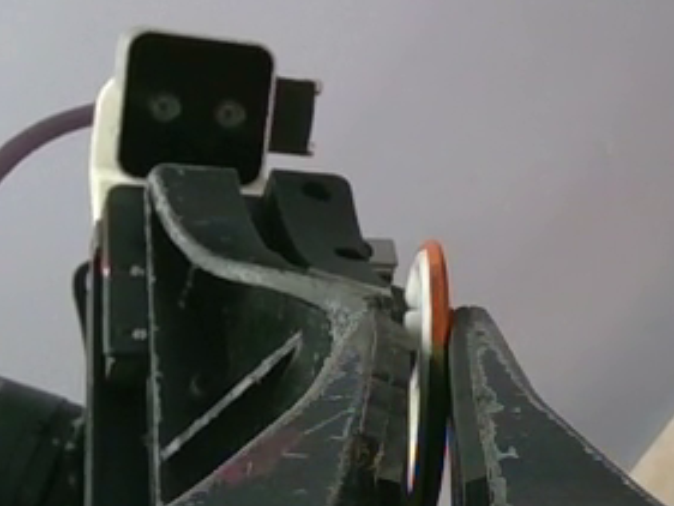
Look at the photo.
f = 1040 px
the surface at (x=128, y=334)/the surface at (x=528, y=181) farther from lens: surface at (x=528, y=181)
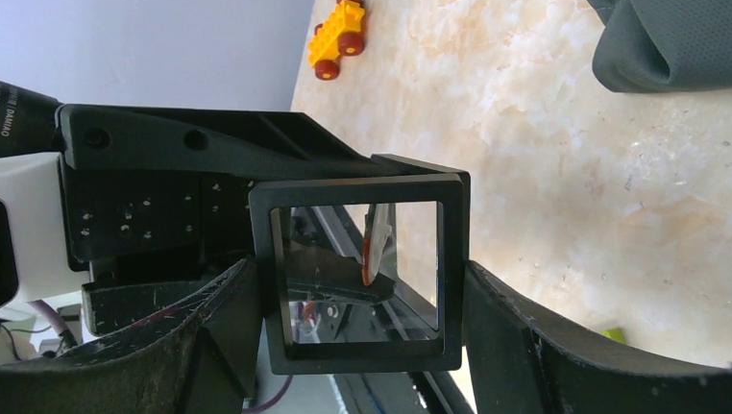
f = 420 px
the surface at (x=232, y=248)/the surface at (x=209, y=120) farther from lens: surface at (x=232, y=248)
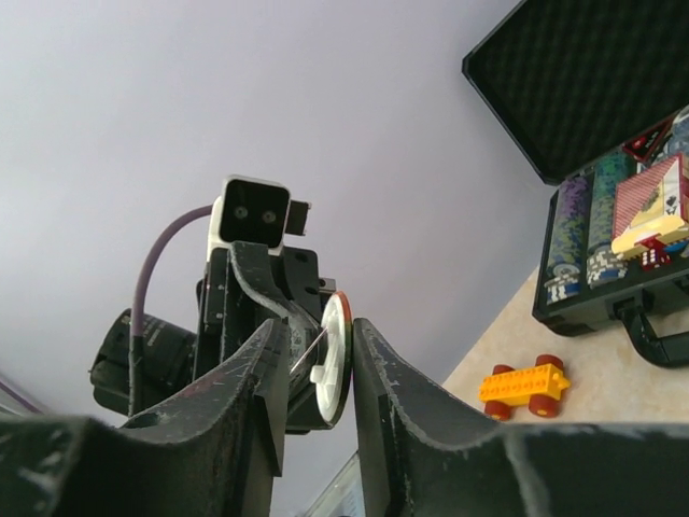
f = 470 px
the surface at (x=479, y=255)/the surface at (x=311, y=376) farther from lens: surface at (x=479, y=255)
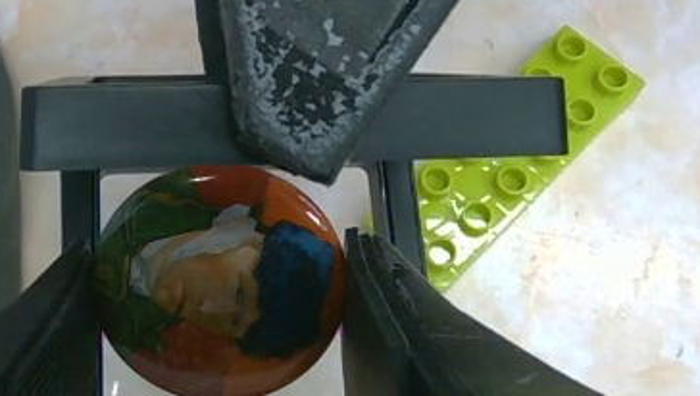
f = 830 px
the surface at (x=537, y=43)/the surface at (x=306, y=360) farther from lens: surface at (x=537, y=43)
